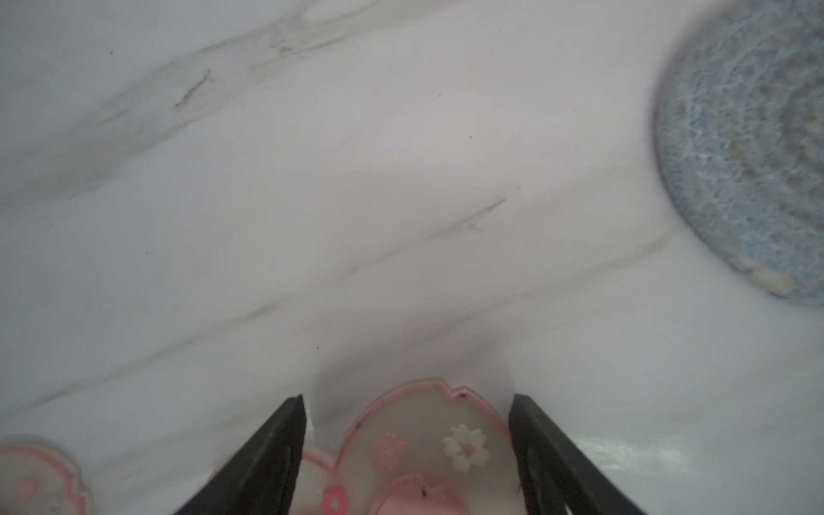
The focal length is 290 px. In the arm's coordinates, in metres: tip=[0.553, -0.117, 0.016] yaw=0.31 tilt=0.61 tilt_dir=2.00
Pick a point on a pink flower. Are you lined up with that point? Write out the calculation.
Pink flower: pixel (390, 447)
Spot straight below the gripper: (409, 408)
Error right in the image ≈ -0.007 m
Error up in the image ≈ -0.012 m
Image right, in the arm's axes = (cos(yaw), sin(yaw)) = (cos(0.31), sin(0.31)) = (0.952, 0.305)
Image up, in the arm's axes = (-sin(yaw), cos(yaw)) = (-0.305, 0.952)
Move = error right * image right + error up * image up = -0.007 * (0.952, 0.305) + (-0.012) * (-0.305, 0.952) = (-0.003, -0.014) m
Goal = tip + move = (0.553, -0.117) + (-0.003, -0.014) = (0.550, -0.131) m
Distance to move = sqrt((-0.003)^2 + (-0.014)^2) = 0.014 m
Lined up (within 0.02 m)? 0.014 < 0.02, so yes
